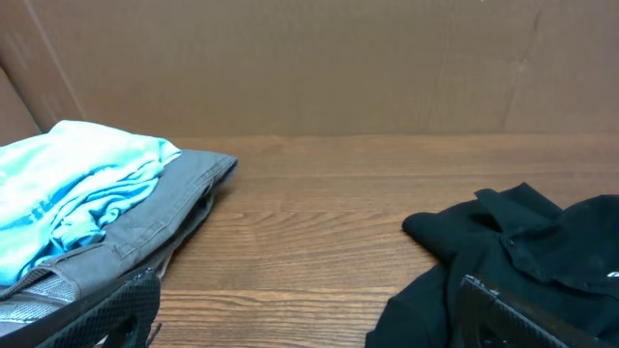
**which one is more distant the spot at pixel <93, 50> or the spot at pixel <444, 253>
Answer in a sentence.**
The spot at pixel <93, 50> is the farther one.

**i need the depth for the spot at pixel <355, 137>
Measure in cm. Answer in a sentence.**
It's about 60.6 cm away.

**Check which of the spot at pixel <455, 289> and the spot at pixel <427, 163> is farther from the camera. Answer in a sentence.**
The spot at pixel <427, 163> is the more distant one.

